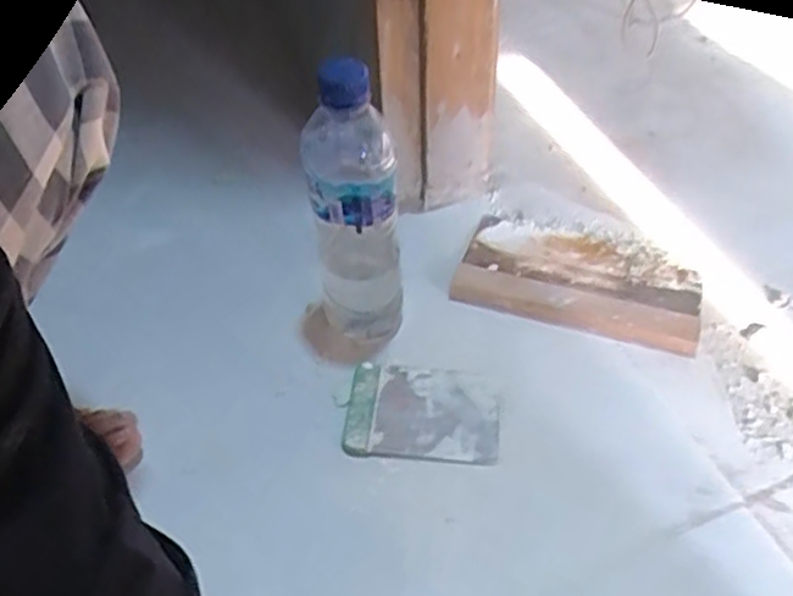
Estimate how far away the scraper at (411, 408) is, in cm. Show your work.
Endpoints: (346, 409), (499, 419)
Physical size ≈ 11.3 cm
Size in pixels = sqrt((499 - 346)^2 + (419 - 409)^2) = 153 px
Focal length ≈ 790 px
Depth = focal length * physical size / size in pixels = 790 * 11.3 / 153 = 58.3 cm
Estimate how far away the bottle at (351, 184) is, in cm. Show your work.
Endpoints: (333, 57), (377, 342)
Physical size ≈ 20.8 cm
Size in pixels = sqrt((377 - 333)^2 + (342 - 57)^2) = 288 px
Depth = focal length * physical size / size in pixels = 790 * 20.8 / 288 = 57.1 cm
